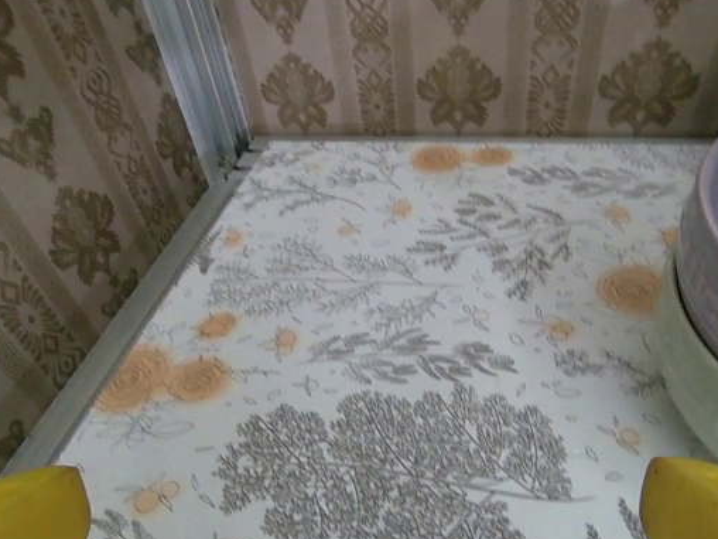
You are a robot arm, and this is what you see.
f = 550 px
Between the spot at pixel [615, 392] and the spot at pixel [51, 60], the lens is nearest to the spot at pixel [615, 392].
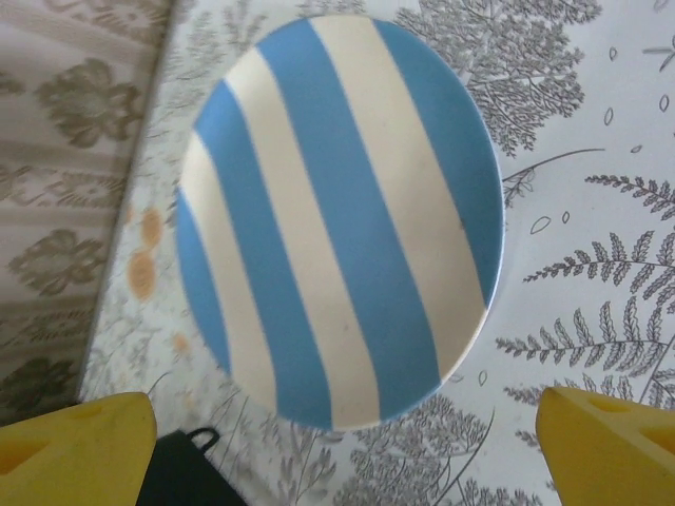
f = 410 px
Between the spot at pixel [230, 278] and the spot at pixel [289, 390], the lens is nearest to the spot at pixel [289, 390].
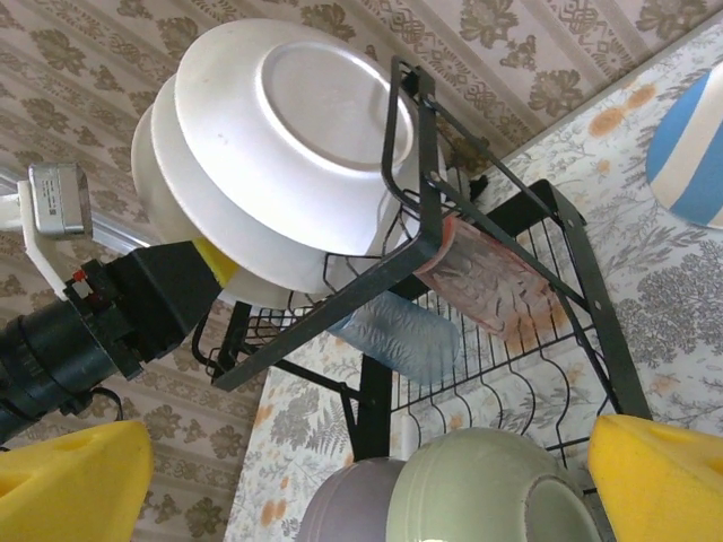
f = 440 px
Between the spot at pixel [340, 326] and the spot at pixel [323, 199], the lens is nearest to the spot at pixel [323, 199].
